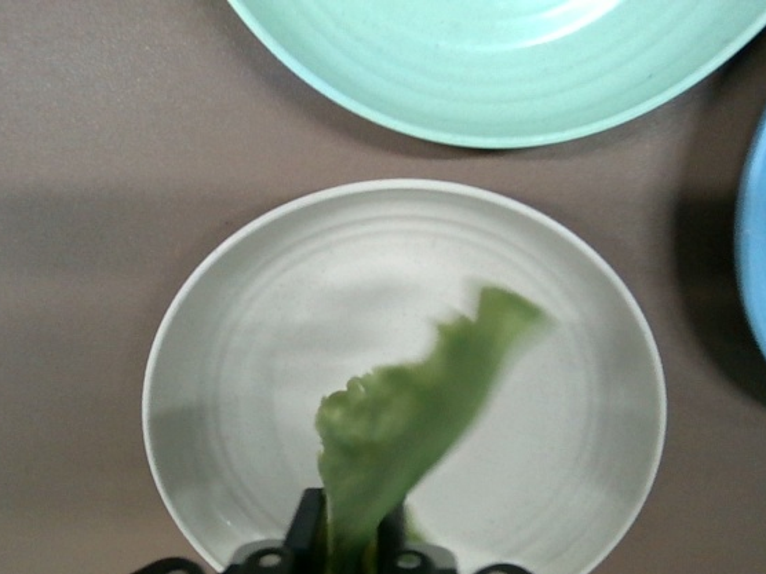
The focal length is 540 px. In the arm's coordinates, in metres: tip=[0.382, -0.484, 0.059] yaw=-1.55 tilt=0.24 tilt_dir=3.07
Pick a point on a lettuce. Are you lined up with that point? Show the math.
Lettuce: at (408, 413)
Going straight down, the gripper lands at: (352, 537)
Gap right in the image ≈ 0.018 m
Gap up in the image ≈ 0.026 m
Image right, in the arm's axes = (cos(yaw), sin(yaw)) = (cos(-1.55), sin(-1.55)) = (0.021, -1.000)
Image up, in the arm's axes = (-sin(yaw), cos(yaw)) = (1.000, 0.021)
Move = gap right × image right + gap up × image up = 0.018 × (0.021, -1.000) + 0.026 × (1.000, 0.021) = (0.026, -0.017) m
Goal = tip + move = (0.382, -0.484) + (0.026, -0.017) = (0.408, -0.501) m
Length of the move = √(0.026² + (-0.017)²) = 0.031 m
Lined up (within 0.02 m)? 0.031 ≥ 0.02, so no
